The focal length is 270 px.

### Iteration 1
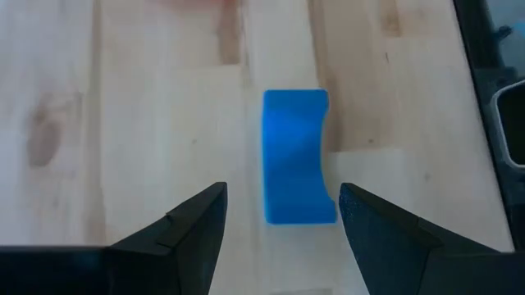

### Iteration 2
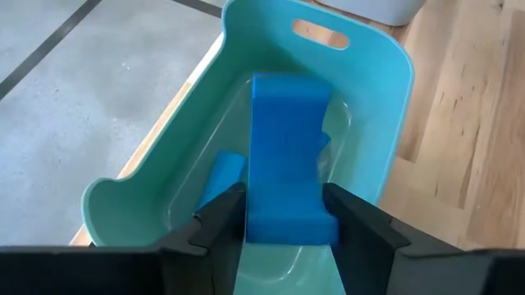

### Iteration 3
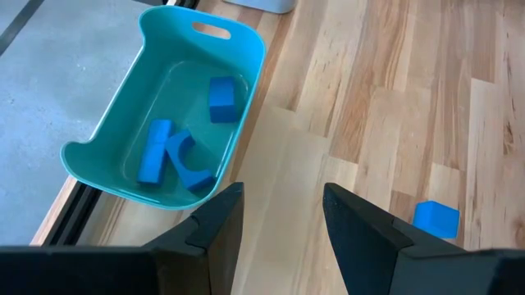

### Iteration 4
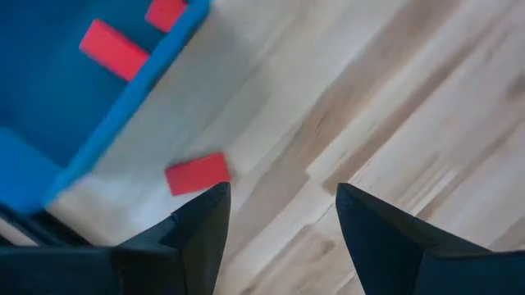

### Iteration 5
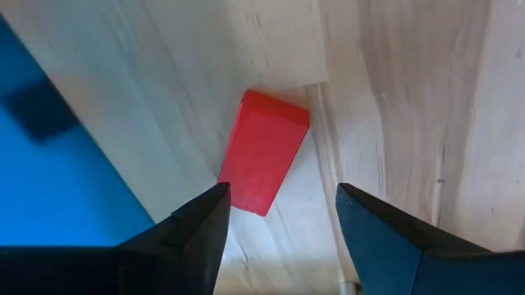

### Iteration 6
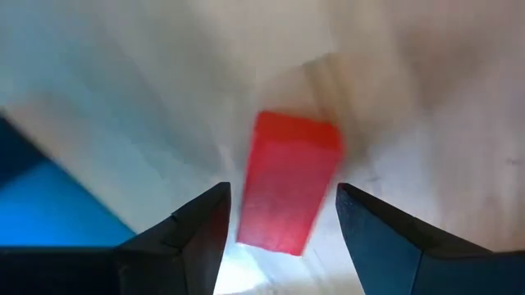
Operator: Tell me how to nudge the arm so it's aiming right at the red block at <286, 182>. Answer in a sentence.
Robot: Jog 0.2cm to the left and 1.3cm up.
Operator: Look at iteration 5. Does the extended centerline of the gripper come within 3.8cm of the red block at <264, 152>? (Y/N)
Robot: Y
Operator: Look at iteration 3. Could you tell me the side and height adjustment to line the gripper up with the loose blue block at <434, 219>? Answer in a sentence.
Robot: Go 16.6cm to the right and 10.5cm down.
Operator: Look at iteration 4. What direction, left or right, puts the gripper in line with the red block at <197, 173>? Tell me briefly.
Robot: Left, as far as I can tell.
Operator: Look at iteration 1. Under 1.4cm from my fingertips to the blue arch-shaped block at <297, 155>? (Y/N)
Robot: N
